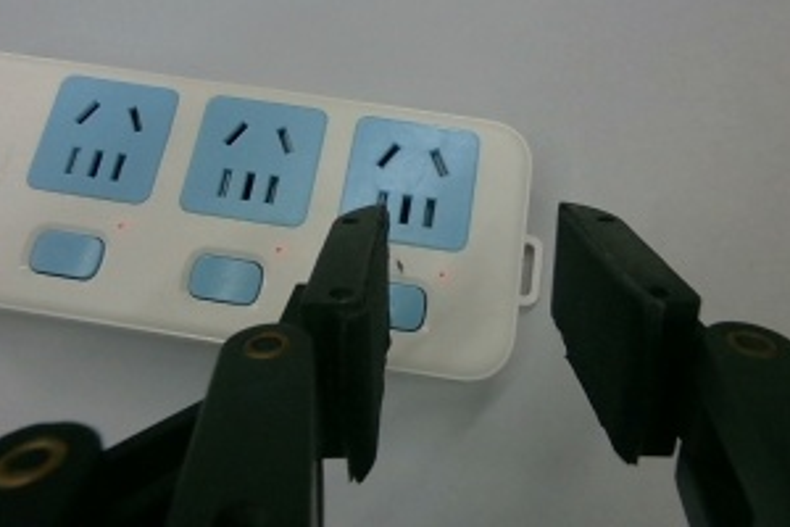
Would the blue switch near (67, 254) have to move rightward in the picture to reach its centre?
yes
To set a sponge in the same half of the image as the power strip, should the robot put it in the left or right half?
left
